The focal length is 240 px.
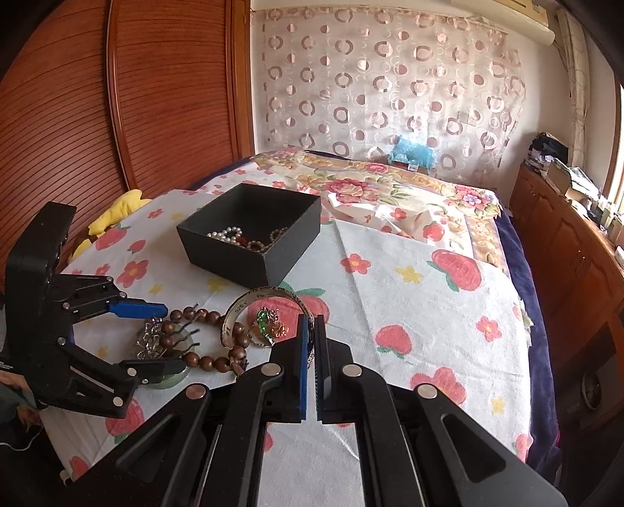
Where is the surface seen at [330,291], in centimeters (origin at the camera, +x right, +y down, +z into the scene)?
(2.0, 2.9, 24.9)

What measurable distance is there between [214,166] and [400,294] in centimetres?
124.3

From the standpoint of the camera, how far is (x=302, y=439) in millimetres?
139

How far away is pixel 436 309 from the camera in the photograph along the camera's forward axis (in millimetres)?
226

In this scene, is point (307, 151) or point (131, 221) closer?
point (131, 221)

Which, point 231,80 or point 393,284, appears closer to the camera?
point 393,284

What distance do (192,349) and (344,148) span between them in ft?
6.890

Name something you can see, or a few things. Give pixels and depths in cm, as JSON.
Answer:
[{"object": "box", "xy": [250, 238], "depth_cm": 32.0}]

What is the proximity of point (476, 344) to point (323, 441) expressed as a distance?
0.172 meters

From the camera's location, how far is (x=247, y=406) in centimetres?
6.1

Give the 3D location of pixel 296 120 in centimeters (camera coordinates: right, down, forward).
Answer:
(-13.0, -129.9, 191.5)

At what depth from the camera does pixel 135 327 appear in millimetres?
203

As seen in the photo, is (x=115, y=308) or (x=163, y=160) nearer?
(x=115, y=308)

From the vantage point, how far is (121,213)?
519mm

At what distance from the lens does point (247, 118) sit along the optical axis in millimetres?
1938

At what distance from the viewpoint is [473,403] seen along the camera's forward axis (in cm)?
14.5

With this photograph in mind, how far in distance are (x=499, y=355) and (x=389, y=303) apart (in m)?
0.138

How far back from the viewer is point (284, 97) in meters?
1.797
